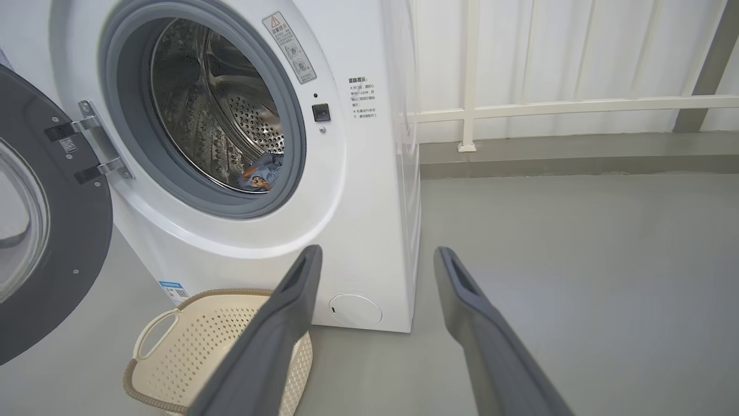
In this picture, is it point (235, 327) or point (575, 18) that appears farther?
point (575, 18)

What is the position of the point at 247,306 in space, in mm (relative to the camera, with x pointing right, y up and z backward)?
(-247, -200, -559)

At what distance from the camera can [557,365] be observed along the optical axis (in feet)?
1.52

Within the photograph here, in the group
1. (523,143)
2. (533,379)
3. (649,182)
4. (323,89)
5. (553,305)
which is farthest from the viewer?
(523,143)

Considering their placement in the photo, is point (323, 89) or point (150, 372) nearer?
point (323, 89)

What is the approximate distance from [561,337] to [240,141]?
83.6cm

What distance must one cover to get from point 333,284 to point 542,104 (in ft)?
3.13

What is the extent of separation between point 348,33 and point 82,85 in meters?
0.43

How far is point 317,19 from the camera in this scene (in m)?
0.29

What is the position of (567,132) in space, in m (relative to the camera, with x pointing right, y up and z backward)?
(0.761, 0.288, -1.075)

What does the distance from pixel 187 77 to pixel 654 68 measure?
54.93 inches

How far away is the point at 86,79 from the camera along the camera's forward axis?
0.40m

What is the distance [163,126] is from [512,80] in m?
1.05

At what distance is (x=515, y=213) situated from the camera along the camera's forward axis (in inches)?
33.12

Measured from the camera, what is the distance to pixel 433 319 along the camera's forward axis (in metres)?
0.58

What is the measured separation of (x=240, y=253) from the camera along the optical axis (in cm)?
52.3

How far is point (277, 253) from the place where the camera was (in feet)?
1.64

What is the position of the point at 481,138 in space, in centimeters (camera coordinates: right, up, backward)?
(45.2, 27.8, -115.2)

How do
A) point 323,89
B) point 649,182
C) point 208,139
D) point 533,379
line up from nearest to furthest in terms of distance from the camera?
point 533,379 < point 323,89 < point 208,139 < point 649,182

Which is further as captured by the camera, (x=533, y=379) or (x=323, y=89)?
(x=323, y=89)

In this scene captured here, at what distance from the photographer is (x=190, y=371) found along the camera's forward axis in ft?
1.76

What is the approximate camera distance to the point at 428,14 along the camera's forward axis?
0.93 m

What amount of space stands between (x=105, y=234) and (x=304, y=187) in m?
0.36
